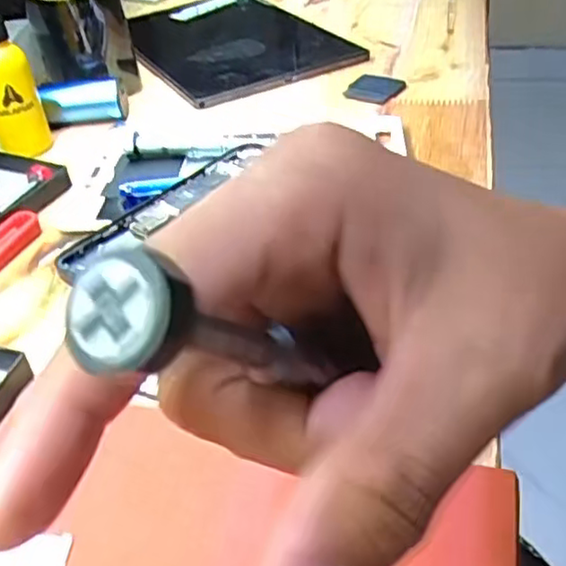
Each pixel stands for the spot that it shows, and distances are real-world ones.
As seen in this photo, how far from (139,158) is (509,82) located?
5.373 feet

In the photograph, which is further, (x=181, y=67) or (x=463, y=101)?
(x=181, y=67)

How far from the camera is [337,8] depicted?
2.185ft

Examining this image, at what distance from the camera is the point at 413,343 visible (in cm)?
12.6

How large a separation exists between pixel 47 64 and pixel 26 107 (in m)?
0.096

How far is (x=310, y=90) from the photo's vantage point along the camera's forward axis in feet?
1.661

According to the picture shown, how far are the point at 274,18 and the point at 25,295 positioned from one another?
387 mm

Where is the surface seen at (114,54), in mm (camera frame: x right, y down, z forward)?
(-134, -182, 530)

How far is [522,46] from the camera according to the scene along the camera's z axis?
1849 millimetres

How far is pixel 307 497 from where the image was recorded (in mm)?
111

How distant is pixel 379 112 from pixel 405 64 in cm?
7.6

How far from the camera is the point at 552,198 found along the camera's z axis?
1.764m

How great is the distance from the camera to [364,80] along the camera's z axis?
19.93 inches

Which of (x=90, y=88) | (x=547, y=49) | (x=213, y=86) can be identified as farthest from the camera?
(x=547, y=49)

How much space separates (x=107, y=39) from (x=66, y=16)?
34 mm

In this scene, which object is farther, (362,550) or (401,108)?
(401,108)

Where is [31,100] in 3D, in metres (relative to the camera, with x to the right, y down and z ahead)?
(-0.163, -0.119, 0.434)

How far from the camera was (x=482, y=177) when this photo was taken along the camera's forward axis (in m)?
0.399

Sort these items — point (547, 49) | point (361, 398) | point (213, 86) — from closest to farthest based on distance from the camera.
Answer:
point (361, 398) < point (213, 86) < point (547, 49)

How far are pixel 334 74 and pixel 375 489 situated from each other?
1.476 ft

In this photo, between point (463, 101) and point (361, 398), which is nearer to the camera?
point (361, 398)

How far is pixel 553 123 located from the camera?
1744mm

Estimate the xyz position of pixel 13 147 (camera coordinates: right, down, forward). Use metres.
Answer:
(-0.181, -0.091, 0.450)
